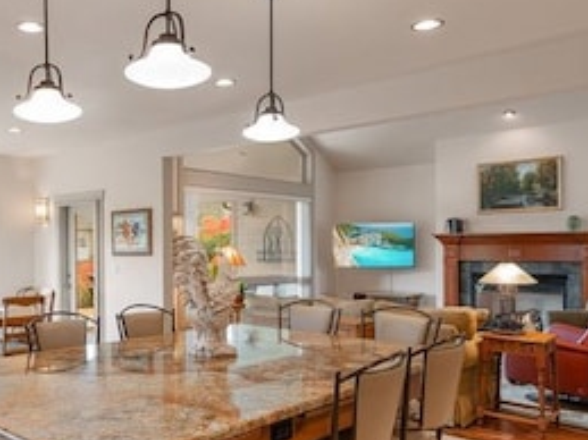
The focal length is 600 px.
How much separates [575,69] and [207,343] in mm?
2945

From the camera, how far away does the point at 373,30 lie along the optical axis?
3866 millimetres

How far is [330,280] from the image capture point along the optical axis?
10.4 metres

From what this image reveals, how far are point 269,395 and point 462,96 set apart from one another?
3.21 meters

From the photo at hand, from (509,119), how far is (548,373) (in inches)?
138

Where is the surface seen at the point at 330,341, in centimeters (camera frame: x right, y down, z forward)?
(15, 65, 324)

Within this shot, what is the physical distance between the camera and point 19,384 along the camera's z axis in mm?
1972

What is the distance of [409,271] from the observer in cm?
994

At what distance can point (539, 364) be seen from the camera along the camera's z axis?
499 centimetres

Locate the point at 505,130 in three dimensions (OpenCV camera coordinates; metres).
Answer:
(2.46, -1.08, 8.32)

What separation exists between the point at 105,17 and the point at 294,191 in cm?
633

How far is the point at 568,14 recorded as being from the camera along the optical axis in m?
3.84

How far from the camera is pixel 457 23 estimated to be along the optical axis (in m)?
3.85

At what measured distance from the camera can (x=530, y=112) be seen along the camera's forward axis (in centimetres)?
768

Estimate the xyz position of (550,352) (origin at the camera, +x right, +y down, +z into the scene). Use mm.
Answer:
(1873, 1045, 5145)

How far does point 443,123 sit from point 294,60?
4258mm

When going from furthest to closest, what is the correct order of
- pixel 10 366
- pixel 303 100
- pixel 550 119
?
pixel 550 119 > pixel 303 100 > pixel 10 366

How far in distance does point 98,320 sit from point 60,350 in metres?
4.54

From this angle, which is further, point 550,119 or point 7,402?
point 550,119

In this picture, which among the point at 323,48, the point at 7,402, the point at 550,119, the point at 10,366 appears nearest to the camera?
the point at 7,402

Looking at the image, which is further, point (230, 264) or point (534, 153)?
point (534, 153)

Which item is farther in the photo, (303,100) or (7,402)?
(303,100)

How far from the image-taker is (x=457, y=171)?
8644 mm
